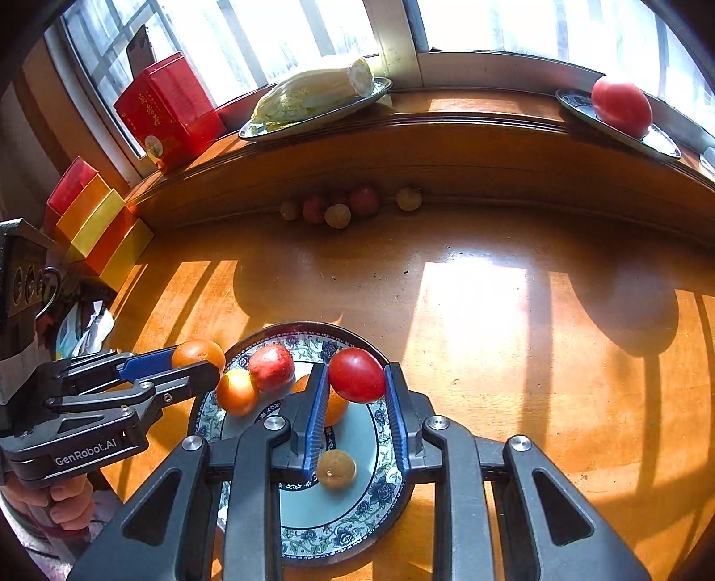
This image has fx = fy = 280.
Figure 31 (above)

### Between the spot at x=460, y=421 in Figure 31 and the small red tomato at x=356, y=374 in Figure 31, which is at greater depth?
the spot at x=460, y=421 in Figure 31

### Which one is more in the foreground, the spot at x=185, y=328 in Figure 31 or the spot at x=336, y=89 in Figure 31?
the spot at x=336, y=89 in Figure 31

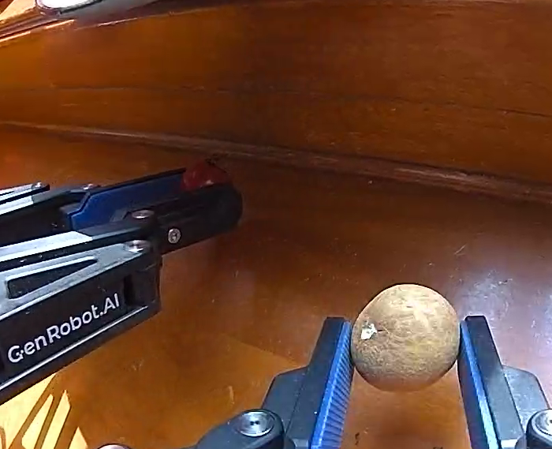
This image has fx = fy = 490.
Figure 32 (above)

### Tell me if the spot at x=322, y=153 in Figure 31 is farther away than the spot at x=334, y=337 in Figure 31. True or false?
true

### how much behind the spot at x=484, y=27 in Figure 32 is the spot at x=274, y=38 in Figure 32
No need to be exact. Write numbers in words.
four centimetres

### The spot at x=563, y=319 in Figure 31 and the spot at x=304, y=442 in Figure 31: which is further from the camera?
the spot at x=563, y=319 in Figure 31

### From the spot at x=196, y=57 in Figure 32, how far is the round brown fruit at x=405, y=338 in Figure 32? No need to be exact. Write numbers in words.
fourteen centimetres

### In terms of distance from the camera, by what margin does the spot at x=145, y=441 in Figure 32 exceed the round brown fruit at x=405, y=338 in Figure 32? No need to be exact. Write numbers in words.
seven centimetres

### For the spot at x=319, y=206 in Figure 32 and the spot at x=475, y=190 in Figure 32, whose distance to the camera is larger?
the spot at x=319, y=206 in Figure 32

